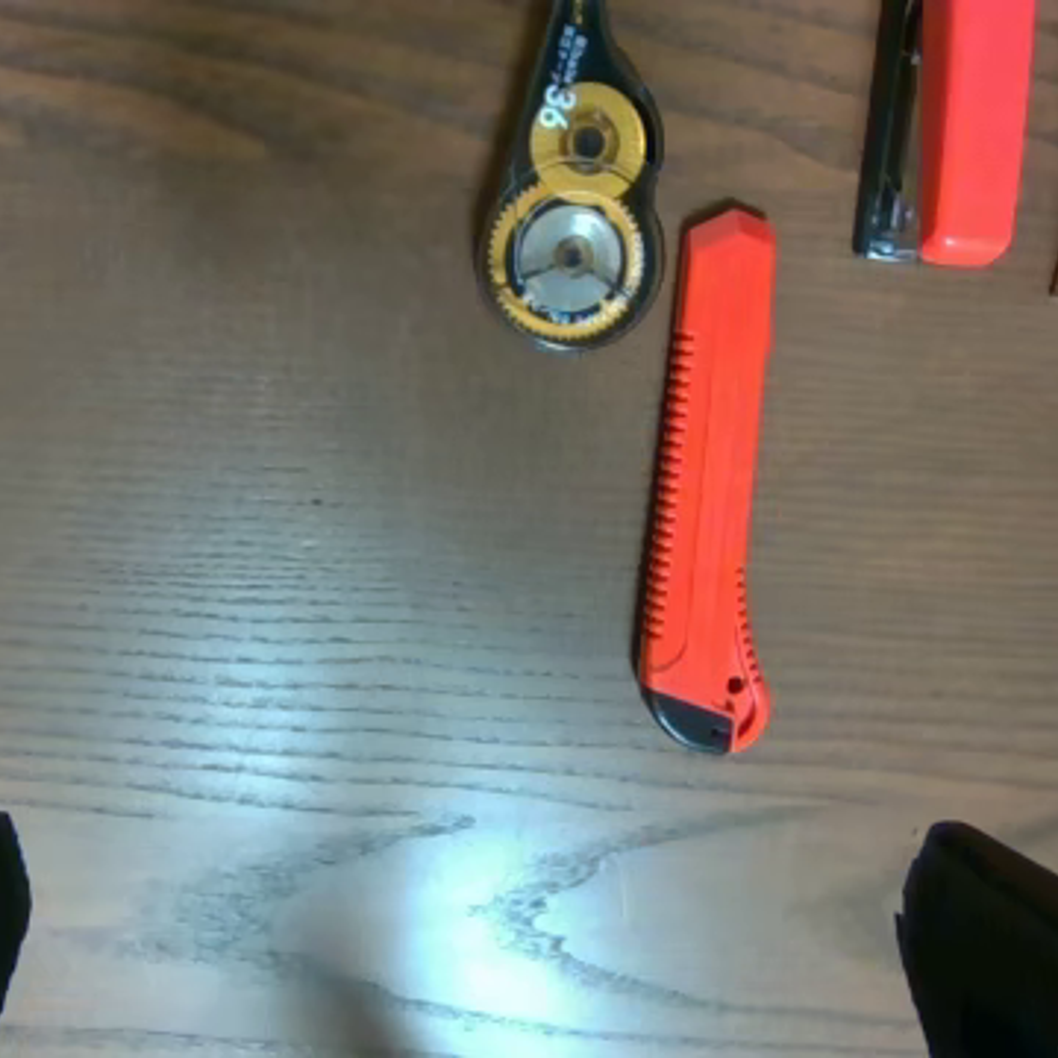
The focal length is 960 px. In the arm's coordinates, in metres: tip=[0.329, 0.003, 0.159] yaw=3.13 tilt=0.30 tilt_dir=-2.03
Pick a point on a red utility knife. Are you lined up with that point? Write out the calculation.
Red utility knife: at (697, 665)
Where the gripper would land: (373, 537)
Gap right in the picture ≈ 0.089 m
Gap up in the picture ≈ -0.034 m
Picture right, in the arm's axes = (cos(yaw), sin(yaw)) = (cos(3.13), sin(3.13)) = (-1.000, 0.012)
Picture up, in the arm's axes = (-sin(yaw), cos(yaw)) = (-0.012, -1.000)
Move = gap right * picture right + gap up * picture up = 0.089 * (-1.000, 0.012) + (-0.034) * (-0.012, -1.000) = (-0.089, 0.035) m
New position = tip + move = (0.329, 0.003) + (-0.089, 0.035) = (0.240, 0.038) m
Distance to move = sqrt((-0.089)^2 + 0.035^2) = 0.096 m
Lined up (within 0.02 m)? 0.096 >= 0.02, so no
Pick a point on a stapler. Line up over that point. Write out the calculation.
Stapler: at (944, 133)
Where the gripper would land: (373, 537)
Gap right in the picture ≈ 0.130 m
Gap up in the picture ≈ 0.102 m
Picture right, in the arm's axes = (cos(yaw), sin(yaw)) = (cos(3.13), sin(3.13)) = (-1.000, 0.012)
Picture up, in the arm's axes = (-sin(yaw), cos(yaw)) = (-0.012, -1.000)
Move = gap right * picture right + gap up * picture up = 0.130 * (-1.000, 0.012) + 0.102 * (-0.012, -1.000) = (-0.131, -0.100) m
New position = tip + move = (0.329, 0.003) + (-0.131, -0.100) = (0.198, -0.097) m
Distance to move = sqrt((-0.131)^2 + (-0.100)^2) = 0.165 m
Lined up to begin with (within 0.02 m)? 0.165 >= 0.02, so no
